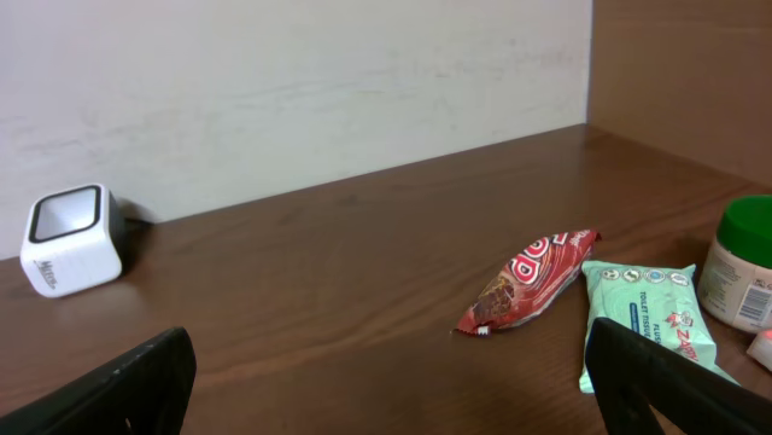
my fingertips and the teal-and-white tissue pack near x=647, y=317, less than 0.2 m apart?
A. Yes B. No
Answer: B
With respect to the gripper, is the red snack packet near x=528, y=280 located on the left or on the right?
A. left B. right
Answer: B
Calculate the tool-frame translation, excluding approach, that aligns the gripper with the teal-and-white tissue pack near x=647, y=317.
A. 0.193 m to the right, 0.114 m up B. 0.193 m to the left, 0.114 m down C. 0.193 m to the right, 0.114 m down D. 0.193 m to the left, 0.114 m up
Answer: C
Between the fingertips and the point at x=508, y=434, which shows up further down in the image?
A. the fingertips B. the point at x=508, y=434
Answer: B
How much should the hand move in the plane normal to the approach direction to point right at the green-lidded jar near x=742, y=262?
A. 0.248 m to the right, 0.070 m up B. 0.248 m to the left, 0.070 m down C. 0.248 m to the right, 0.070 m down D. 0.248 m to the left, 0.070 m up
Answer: C
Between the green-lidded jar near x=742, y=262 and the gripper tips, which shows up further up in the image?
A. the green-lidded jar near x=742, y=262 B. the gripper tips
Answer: A
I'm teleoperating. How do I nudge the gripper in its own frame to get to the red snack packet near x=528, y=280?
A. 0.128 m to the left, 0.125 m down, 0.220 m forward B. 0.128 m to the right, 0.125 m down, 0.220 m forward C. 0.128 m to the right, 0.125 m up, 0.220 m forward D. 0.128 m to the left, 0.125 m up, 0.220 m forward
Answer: B
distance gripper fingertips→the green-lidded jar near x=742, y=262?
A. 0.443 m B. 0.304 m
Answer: B
